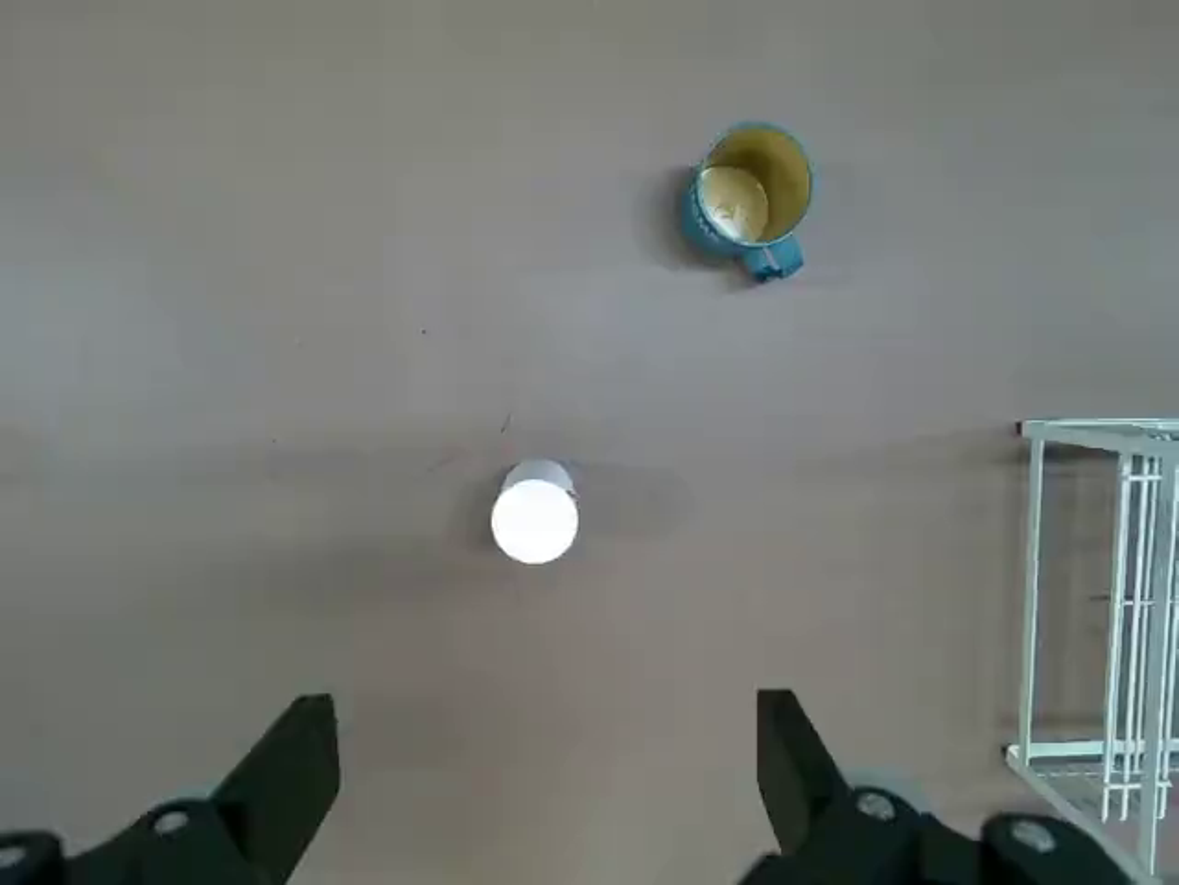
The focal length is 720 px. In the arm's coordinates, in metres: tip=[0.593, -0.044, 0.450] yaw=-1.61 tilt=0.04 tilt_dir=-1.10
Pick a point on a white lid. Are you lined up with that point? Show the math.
White lid: at (535, 515)
Spot straight below the gripper: (563, 462)
Error right in the image ≈ -0.018 m
Error up in the image ≈ -0.023 m
Image right, in the arm's axes = (cos(yaw), sin(yaw)) = (cos(-1.61), sin(-1.61)) = (-0.039, -0.999)
Image up, in the arm's axes = (-sin(yaw), cos(yaw)) = (0.999, -0.039)
Move = error right * image right + error up * image up = -0.018 * (-0.039, -0.999) + (-0.023) * (0.999, -0.039) = (-0.022, 0.019) m
New position = tip + move = (0.593, -0.044) + (-0.022, 0.019) = (0.571, -0.025) m
Length of the move = sqrt((-0.022)^2 + 0.019^2) = 0.029 m
Lined up (within 0.02 m)? 0.029 >= 0.02, so no
